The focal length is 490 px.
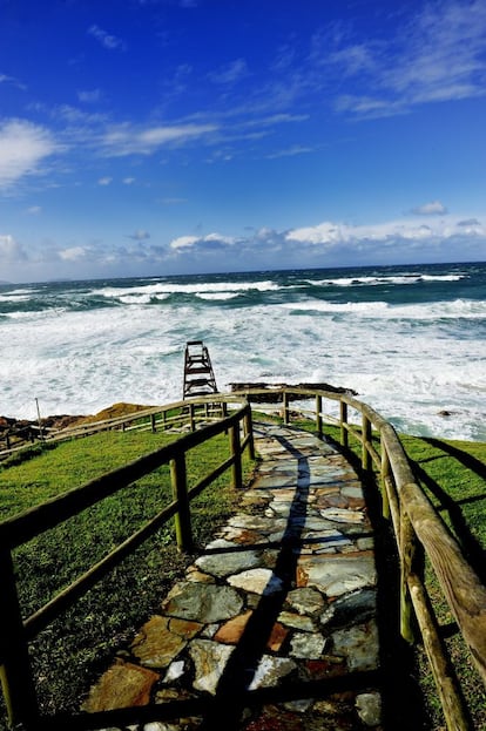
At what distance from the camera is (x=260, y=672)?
272 centimetres

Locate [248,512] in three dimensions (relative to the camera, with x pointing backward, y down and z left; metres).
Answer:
(-5.39, 1.60, -0.06)

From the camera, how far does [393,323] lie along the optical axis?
38.0 m

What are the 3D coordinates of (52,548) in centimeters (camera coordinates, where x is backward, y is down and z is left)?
(-480, 178, 186)

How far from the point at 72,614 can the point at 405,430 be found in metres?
12.2

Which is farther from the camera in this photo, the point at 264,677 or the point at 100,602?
the point at 100,602

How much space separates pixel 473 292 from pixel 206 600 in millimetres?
63111

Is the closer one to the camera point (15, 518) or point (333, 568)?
point (15, 518)

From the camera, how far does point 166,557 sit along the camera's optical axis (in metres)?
4.30

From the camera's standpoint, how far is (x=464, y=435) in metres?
13.5

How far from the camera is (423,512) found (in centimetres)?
224

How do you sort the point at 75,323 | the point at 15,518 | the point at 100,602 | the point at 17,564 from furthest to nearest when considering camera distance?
the point at 75,323 > the point at 17,564 > the point at 100,602 > the point at 15,518

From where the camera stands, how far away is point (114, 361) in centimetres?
2655

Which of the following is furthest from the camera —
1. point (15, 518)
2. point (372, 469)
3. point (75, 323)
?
point (75, 323)

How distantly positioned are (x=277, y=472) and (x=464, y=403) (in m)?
11.7

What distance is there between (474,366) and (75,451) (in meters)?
17.6

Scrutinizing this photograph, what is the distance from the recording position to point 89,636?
3.20 m

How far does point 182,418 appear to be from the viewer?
1303 cm

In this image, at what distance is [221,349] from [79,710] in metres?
27.4

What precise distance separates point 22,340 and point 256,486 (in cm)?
3376

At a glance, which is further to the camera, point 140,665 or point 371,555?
point 371,555

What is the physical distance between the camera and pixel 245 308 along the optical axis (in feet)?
167

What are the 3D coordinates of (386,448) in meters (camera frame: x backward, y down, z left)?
(-3.70, 0.62, -1.08)
